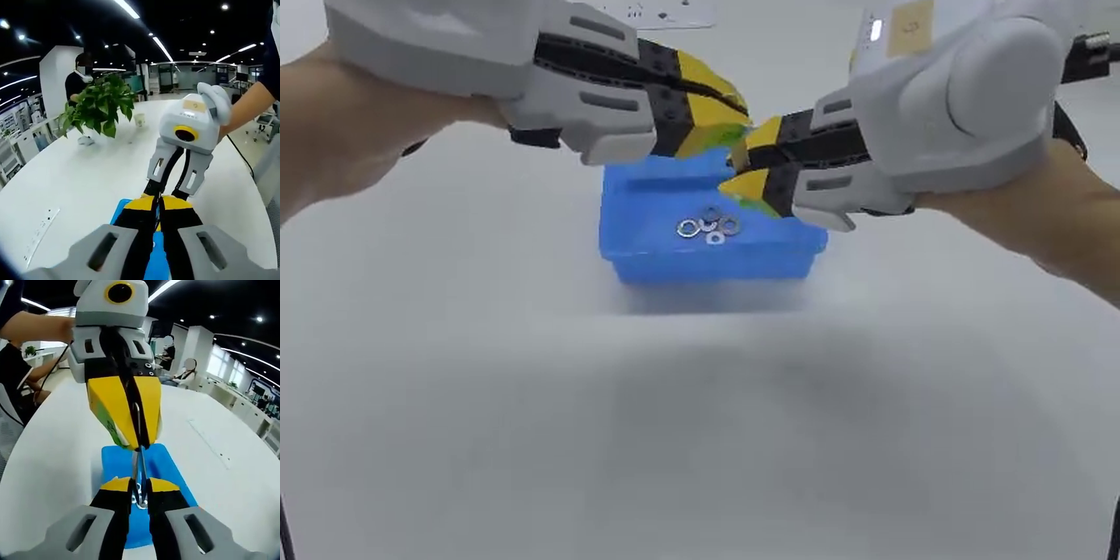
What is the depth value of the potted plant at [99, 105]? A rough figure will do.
0.4 m.

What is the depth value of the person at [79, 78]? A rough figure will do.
1.1 m.

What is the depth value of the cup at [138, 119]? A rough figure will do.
0.7 m.

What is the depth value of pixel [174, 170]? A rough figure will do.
0.4 m.

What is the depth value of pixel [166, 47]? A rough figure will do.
3.9 m.

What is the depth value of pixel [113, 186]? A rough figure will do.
0.4 m.

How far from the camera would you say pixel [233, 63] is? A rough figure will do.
3.8 m.

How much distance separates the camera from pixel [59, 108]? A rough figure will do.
2.7 m.

